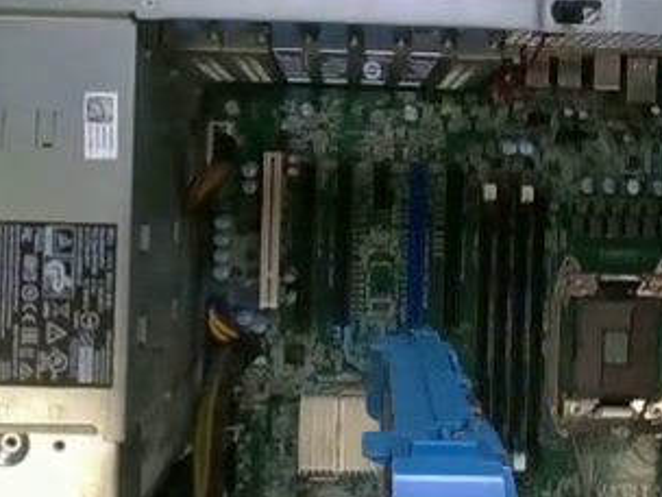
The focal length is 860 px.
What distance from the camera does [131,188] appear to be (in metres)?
0.339

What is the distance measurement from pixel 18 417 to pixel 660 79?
0.373m

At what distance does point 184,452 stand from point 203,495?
0.156 ft

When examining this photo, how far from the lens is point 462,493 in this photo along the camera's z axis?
126 millimetres

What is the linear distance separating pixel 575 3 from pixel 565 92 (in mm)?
153

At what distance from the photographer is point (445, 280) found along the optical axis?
19.07 inches

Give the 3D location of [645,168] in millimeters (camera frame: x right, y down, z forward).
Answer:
(181, -46, 482)

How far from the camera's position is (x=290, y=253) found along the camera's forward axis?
0.483m

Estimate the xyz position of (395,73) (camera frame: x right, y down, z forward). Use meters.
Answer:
(0.033, -0.090, 0.436)

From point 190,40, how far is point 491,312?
229 mm

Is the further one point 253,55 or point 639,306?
point 639,306

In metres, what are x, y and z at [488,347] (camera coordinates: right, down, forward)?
(0.090, 0.056, 0.488)

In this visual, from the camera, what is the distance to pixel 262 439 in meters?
0.494

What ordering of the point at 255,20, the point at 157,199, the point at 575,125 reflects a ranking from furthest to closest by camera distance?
the point at 575,125 → the point at 157,199 → the point at 255,20

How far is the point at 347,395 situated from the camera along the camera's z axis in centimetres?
48.6

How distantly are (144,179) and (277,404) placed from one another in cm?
18.5

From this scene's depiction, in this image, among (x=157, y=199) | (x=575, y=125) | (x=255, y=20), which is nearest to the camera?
(x=255, y=20)

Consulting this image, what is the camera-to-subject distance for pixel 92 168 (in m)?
0.338

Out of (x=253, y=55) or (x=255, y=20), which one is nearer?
(x=255, y=20)

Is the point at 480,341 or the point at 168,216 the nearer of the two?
the point at 168,216

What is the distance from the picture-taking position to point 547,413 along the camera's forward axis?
1.609ft

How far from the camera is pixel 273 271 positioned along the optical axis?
18.70 inches

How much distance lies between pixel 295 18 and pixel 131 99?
0.071 m
